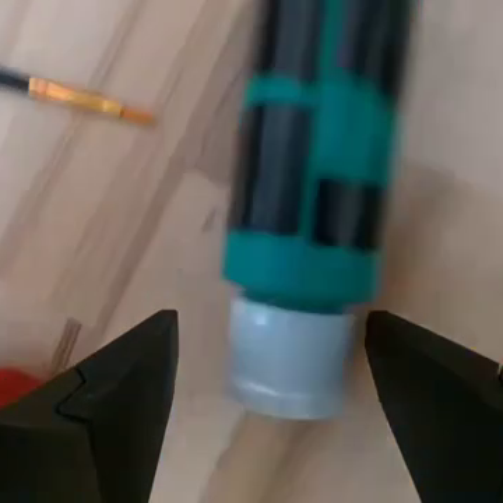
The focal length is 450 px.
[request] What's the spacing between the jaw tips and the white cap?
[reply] 1.7cm.
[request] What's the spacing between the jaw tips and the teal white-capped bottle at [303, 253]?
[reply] 2.8cm.
